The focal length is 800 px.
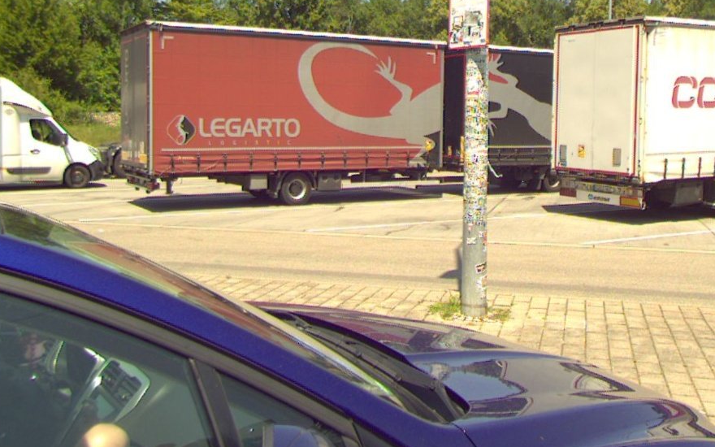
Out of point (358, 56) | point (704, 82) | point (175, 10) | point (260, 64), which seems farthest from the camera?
point (175, 10)

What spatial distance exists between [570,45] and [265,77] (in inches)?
273

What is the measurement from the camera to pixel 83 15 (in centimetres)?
4444

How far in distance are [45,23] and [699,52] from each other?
29950mm

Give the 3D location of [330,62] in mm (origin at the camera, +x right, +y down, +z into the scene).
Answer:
(-661, -3754, 19227)

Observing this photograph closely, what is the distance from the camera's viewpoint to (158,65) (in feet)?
56.5

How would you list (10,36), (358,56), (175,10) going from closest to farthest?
1. (358,56)
2. (10,36)
3. (175,10)

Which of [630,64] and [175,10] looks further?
[175,10]

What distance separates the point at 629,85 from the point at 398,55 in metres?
6.61

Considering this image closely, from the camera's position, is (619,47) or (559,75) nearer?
(619,47)

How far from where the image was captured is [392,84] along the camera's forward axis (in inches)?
796

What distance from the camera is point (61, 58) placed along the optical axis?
121 feet

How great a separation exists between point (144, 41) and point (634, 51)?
10.2 metres

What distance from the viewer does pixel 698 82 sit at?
53.8 ft

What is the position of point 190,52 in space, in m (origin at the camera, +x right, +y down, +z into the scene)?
(-3.70, -3.65, 17.52)

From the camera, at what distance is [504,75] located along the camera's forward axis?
21999 millimetres

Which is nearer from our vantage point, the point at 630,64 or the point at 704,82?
the point at 630,64

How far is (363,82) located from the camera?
19.7 meters

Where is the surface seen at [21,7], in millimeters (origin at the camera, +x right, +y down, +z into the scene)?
(-15570, -9606, 36684)

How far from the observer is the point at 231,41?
1794 centimetres

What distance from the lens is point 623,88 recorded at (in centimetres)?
1580

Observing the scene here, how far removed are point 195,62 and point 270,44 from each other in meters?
1.87

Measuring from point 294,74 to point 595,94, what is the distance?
22.8 feet
